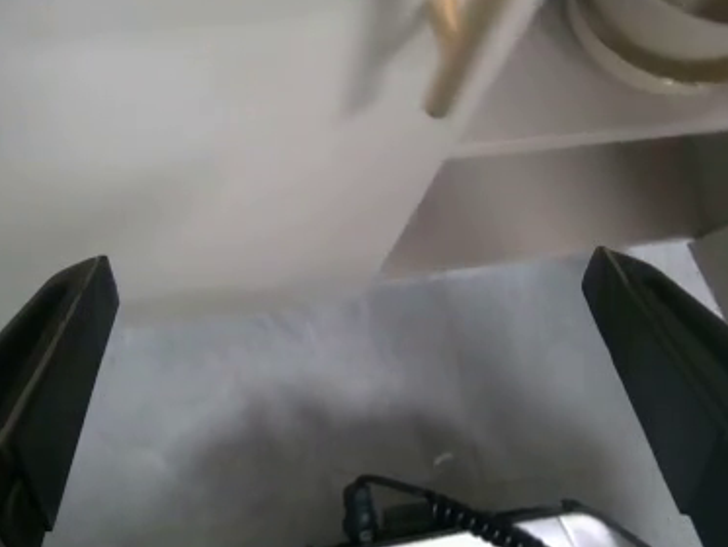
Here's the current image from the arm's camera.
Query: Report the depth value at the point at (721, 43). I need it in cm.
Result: 37.5
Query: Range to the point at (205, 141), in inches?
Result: 11.3
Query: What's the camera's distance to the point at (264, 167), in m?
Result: 0.327
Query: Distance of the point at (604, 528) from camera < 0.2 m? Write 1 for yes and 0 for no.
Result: 0
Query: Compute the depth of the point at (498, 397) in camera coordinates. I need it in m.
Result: 0.781
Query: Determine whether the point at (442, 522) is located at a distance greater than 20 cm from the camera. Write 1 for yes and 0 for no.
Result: 1
